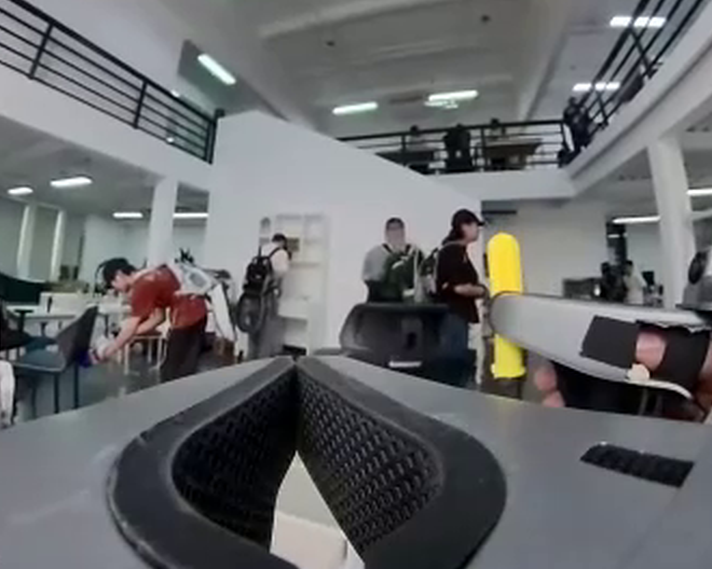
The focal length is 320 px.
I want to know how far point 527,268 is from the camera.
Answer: 5710 millimeters
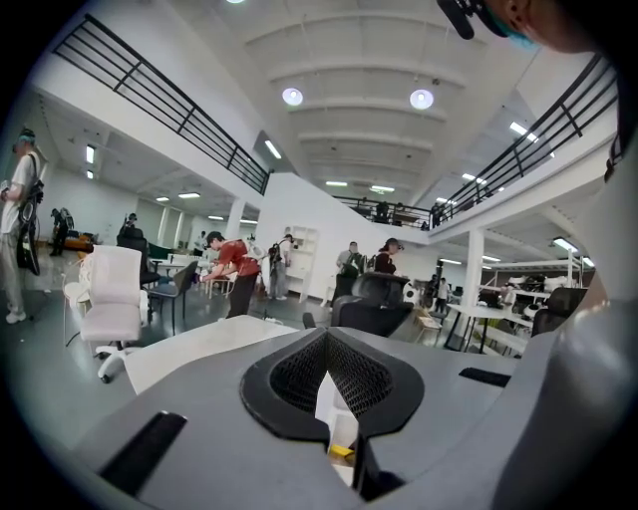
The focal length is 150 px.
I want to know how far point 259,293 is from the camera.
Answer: 3583 millimeters
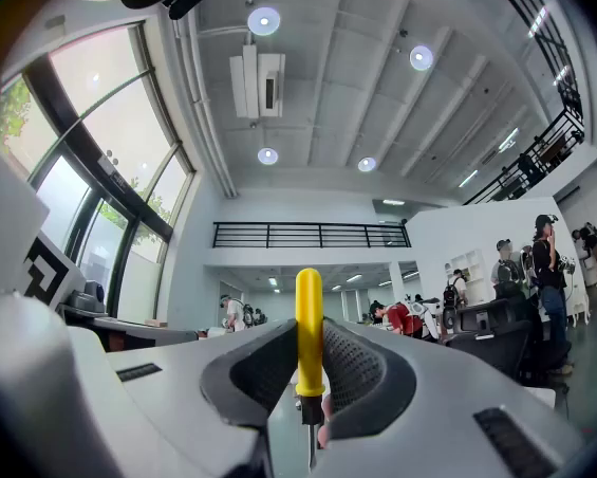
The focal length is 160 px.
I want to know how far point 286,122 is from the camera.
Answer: 4016 millimeters
